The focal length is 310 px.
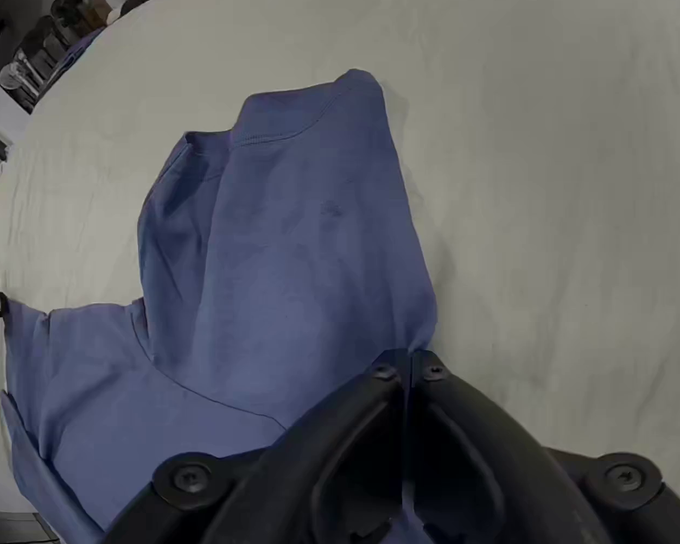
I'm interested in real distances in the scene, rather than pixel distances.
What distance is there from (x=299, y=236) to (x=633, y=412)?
0.682 ft

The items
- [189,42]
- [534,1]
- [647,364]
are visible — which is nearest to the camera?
[647,364]

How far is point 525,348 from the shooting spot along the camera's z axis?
0.11m

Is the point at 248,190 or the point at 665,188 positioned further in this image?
the point at 248,190

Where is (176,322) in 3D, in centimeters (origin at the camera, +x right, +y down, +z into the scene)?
(-13.0, 4.3, 22.7)

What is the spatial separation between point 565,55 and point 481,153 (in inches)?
4.44

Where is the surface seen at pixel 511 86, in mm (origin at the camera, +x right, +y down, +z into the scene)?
(100, -111, 141)

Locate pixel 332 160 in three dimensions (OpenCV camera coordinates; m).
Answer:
(-0.006, -0.072, 0.194)

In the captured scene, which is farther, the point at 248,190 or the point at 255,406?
the point at 248,190

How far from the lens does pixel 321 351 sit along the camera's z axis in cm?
17.8

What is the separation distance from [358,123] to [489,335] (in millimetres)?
159

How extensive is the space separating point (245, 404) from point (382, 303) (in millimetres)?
115

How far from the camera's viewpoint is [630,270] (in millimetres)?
100

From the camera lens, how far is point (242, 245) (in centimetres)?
21.0

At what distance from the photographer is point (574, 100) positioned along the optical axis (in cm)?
12.5

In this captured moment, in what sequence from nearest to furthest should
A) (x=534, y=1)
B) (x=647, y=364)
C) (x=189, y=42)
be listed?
(x=647, y=364) < (x=534, y=1) < (x=189, y=42)

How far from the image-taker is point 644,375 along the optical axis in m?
0.09

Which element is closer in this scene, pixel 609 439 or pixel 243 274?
pixel 609 439

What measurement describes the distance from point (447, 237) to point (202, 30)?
0.40 m

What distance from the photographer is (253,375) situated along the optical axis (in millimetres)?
195

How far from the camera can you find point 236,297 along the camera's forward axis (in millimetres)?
206

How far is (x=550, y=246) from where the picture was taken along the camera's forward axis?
118mm

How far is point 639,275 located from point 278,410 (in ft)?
0.70
